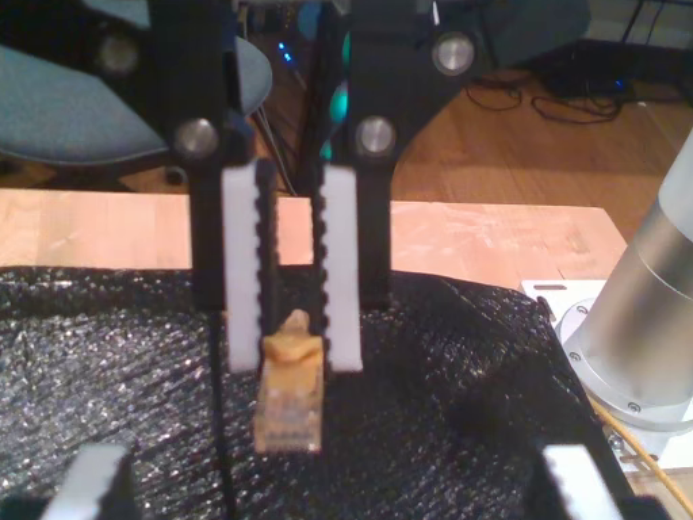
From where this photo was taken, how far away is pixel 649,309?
0.560m.

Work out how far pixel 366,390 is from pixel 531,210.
0.368m.

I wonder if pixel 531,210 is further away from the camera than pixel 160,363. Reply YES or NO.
YES.

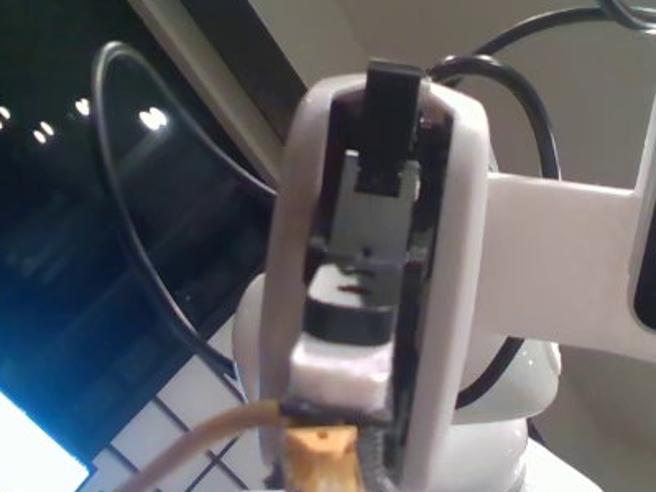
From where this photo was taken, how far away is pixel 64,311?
2.905m.

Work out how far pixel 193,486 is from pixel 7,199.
1.034m.

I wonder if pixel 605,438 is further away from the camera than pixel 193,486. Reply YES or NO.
YES.

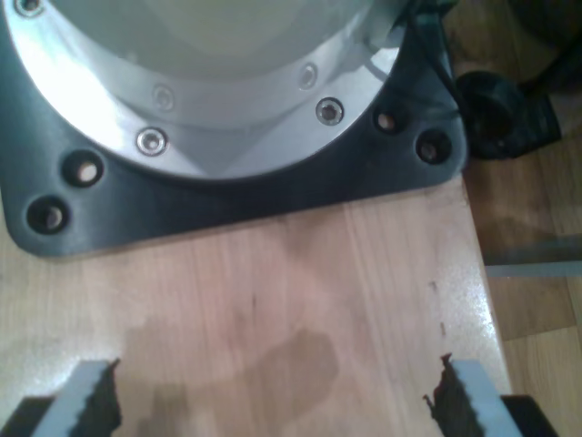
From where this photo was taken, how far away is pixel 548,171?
1.101m.

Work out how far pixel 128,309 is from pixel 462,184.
0.118m.

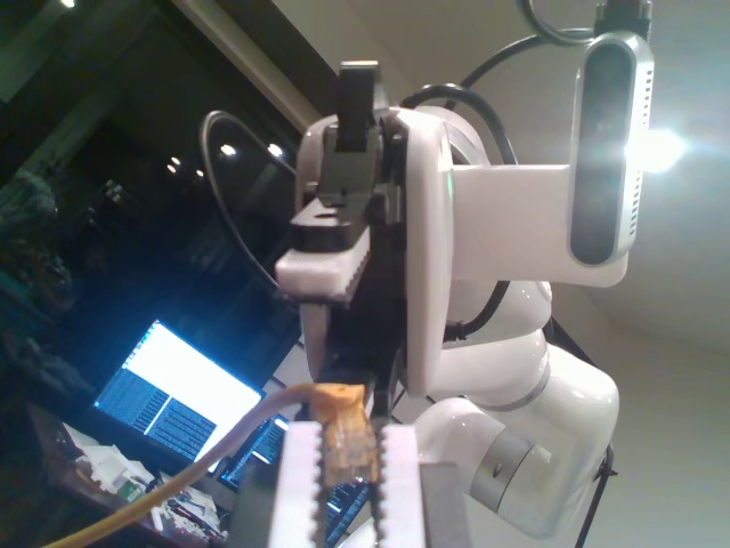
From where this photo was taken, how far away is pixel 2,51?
2.315m.

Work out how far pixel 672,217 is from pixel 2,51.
2.423m.

